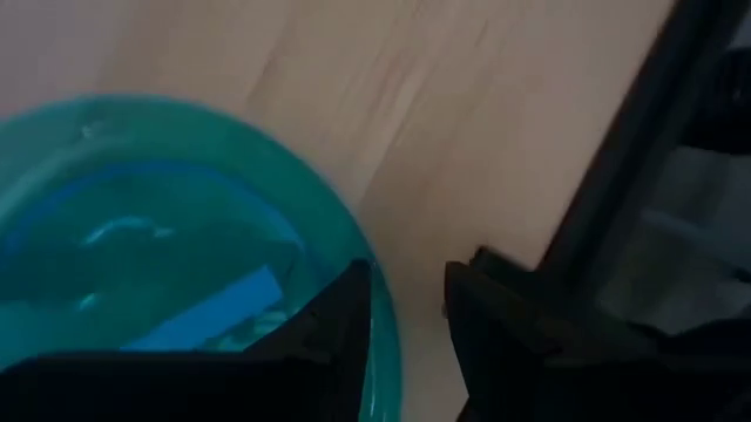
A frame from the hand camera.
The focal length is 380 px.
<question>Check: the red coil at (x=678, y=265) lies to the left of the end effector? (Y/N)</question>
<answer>I don't see any red coil in this image.</answer>
